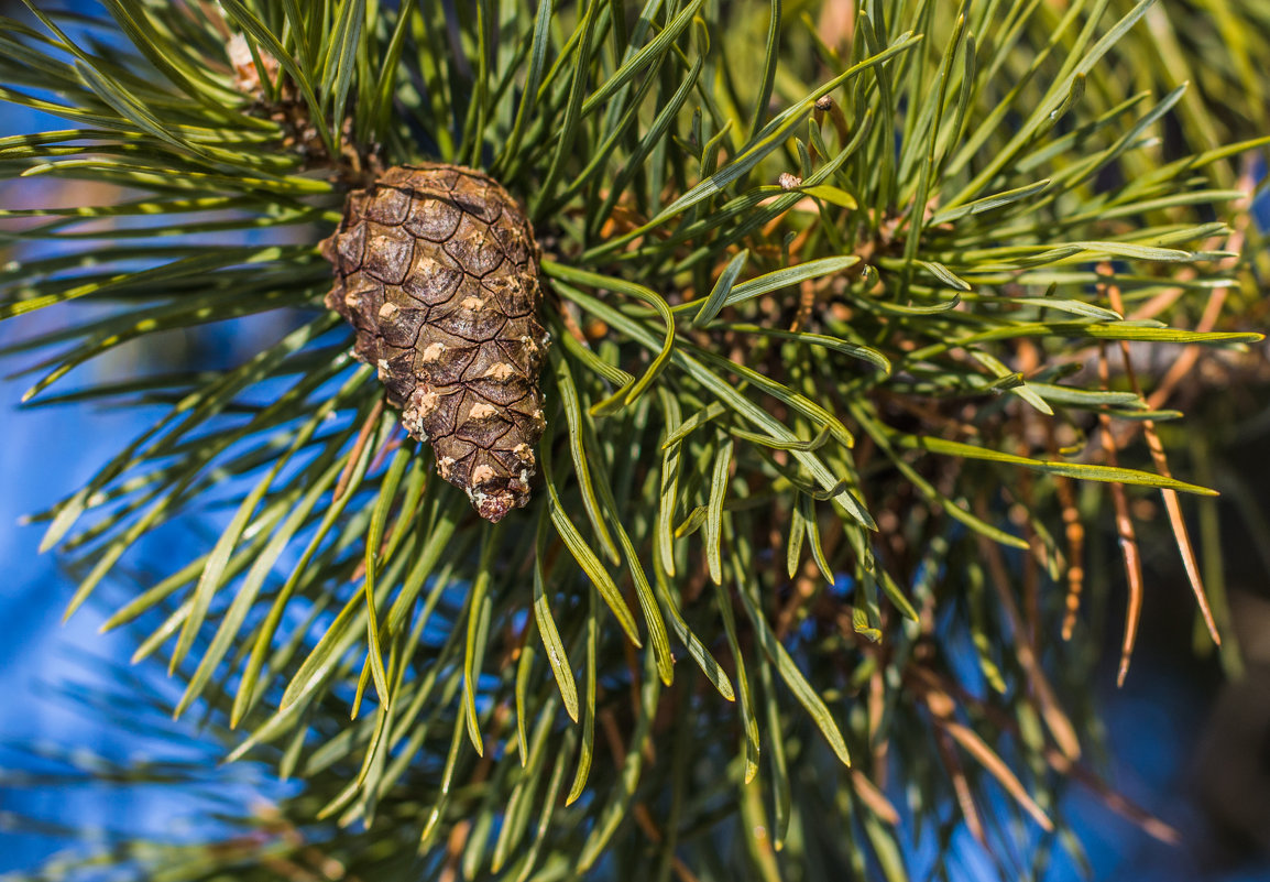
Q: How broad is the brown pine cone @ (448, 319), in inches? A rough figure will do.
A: 1 inch
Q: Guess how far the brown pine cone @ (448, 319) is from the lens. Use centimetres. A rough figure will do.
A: 14 centimetres
